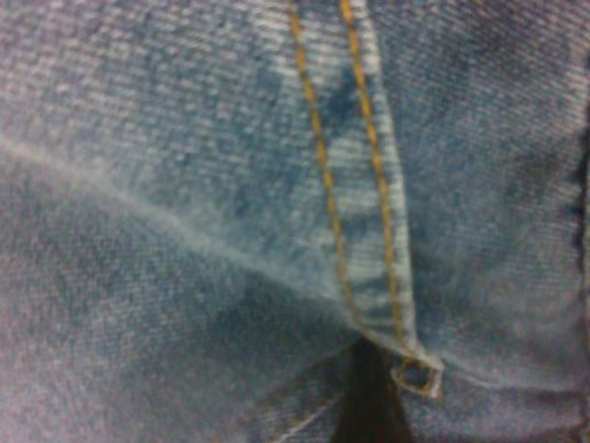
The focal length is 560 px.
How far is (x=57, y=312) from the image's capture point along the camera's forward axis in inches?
3.95

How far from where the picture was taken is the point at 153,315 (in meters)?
0.103

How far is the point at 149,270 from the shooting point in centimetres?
10.3

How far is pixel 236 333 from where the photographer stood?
10.7 cm

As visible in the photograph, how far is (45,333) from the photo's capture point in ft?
0.330

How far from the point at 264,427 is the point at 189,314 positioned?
0.095ft

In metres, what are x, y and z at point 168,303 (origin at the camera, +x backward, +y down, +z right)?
(-0.103, 0.014, -0.022)

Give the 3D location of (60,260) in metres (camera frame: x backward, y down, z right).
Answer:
(-0.100, 0.006, -0.041)

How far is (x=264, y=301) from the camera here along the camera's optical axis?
0.109 metres

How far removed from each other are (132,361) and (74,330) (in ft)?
0.038

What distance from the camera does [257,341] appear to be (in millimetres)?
109

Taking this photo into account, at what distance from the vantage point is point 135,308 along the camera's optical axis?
4.02 inches

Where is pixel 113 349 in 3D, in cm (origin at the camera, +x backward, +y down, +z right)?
(-10.2, 2.2, -3.2)

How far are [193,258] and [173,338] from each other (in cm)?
1.5

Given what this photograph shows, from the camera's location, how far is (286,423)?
4.45 inches

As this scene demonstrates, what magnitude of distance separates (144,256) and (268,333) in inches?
1.10
